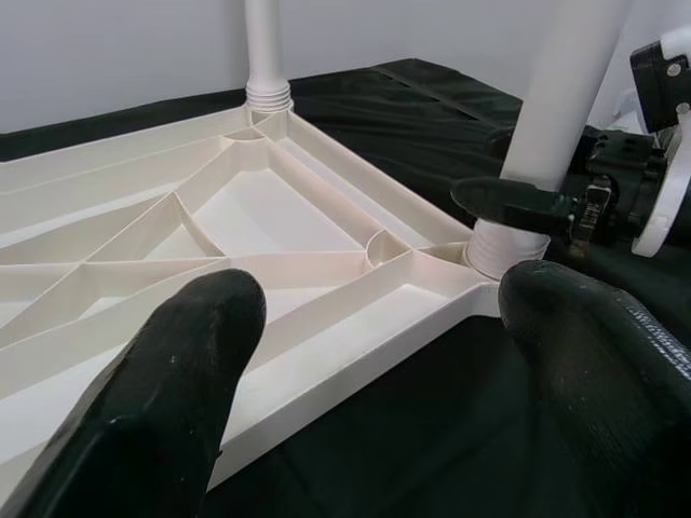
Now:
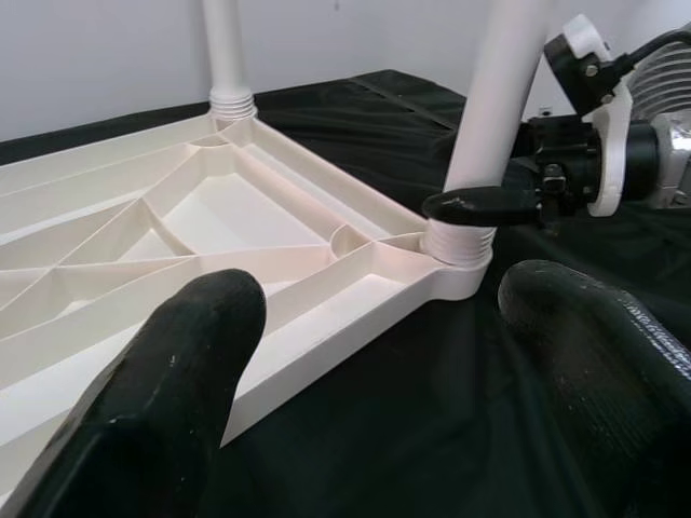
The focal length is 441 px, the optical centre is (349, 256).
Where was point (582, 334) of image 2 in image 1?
on the gripper
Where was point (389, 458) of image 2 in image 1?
[423, 479]
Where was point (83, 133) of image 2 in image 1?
[116, 123]
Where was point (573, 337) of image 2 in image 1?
on the gripper
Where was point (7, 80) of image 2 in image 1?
[44, 69]
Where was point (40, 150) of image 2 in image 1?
[73, 140]
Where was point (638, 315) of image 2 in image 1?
on the gripper
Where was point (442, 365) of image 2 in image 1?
[480, 379]
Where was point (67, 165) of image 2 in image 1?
[99, 155]
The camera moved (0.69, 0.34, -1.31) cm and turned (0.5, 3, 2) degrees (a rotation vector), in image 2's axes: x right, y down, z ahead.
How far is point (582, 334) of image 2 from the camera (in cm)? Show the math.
Same point in image 1: it moves with the camera, so can't triangulate
Depth ≈ 7.3 cm
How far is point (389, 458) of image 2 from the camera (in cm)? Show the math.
Same point in image 1: (423, 479)
Lens distortion: small
With the camera's turn undone = (423, 479) rotated by (-0.5, -3, -2) degrees = (407, 480)
Shift in y = 480 - 458 = 22 px
Pixels from centre = 480 - 256 = 224 px
Depth = (focal length * move down - pixels from centre * move ahead) / shift = (441 * 0.34 - 224 * (-1.31)) / 22 = (149.94 - (-293.44)) / 22 = 443.38 / 22 = 20.2 cm
